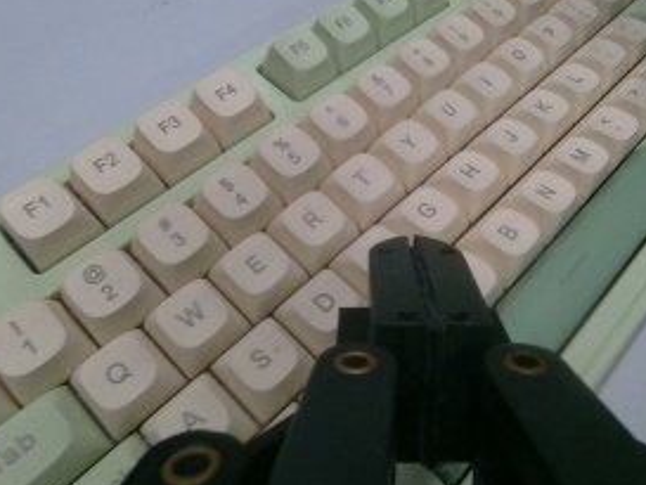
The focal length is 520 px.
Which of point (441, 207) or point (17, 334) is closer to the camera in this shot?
point (17, 334)

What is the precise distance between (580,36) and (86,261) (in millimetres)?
176

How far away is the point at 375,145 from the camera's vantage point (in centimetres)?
14.7

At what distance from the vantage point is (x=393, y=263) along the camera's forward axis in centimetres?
8.6

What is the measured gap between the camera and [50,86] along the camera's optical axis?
0.687ft

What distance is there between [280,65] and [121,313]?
0.287 ft

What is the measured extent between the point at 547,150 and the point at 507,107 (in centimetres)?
1.9

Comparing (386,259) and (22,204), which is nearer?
(386,259)

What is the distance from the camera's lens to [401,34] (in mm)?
177

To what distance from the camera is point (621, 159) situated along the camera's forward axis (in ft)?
0.49

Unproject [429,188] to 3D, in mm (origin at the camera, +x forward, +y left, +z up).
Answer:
(139, -29, 15)

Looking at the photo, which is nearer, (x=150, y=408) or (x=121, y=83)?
(x=150, y=408)

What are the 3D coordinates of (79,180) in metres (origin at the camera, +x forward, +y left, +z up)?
(0.132, 0.060, 0.015)

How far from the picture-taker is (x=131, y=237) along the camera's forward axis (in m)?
0.13

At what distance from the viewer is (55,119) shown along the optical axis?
0.652 feet

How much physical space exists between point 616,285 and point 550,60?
8.6 centimetres

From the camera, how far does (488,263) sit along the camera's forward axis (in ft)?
0.41

